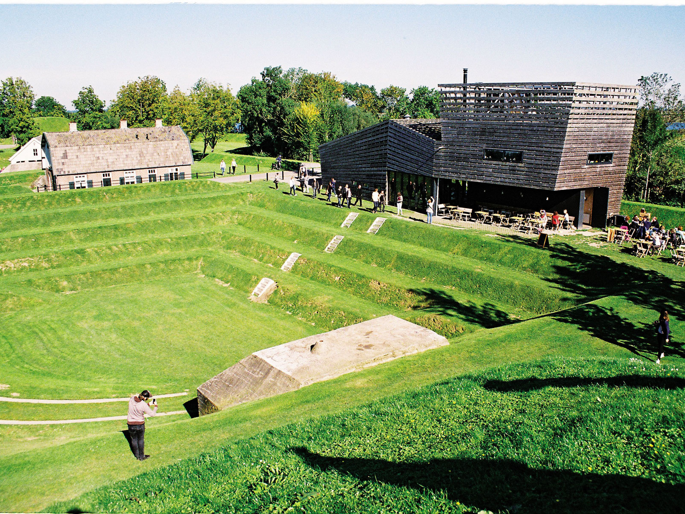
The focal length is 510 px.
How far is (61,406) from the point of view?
17.5m

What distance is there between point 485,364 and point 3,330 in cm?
2242

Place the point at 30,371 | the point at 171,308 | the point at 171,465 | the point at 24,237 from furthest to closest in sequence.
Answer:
the point at 24,237, the point at 171,308, the point at 30,371, the point at 171,465

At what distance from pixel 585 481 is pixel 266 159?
2652 inches

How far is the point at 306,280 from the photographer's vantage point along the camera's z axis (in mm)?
29442

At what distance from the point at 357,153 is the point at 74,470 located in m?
32.8

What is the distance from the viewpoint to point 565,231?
29.1 metres

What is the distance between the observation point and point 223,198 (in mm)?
41938

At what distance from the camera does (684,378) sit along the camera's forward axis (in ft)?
35.7

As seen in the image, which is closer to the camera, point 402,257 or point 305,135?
point 402,257

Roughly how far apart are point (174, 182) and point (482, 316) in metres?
32.5

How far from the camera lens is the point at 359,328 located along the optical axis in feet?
65.5

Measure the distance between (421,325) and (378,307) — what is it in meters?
4.25

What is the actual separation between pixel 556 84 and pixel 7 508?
28094 mm

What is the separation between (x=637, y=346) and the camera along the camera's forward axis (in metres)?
15.5

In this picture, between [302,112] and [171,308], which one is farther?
[302,112]

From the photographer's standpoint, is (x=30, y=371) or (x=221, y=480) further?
(x=30, y=371)

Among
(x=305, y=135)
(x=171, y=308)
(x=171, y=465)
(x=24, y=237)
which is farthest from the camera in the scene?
(x=305, y=135)

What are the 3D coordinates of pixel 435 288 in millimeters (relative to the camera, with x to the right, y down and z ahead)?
(4649, 1577, 25453)

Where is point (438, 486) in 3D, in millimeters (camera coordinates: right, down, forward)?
(1592, 3817, 8444)

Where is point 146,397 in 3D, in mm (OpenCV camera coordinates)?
(-4635, 3328, 12196)

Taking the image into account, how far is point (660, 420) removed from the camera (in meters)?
9.06

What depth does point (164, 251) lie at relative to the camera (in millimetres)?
35081
